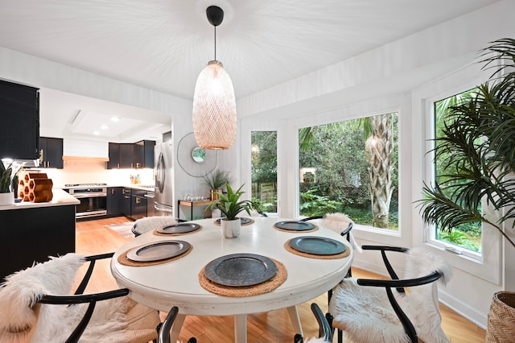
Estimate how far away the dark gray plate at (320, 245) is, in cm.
134.3
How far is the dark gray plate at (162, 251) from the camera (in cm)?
124.5
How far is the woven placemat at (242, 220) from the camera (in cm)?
196.7
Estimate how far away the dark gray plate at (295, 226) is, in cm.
182.5
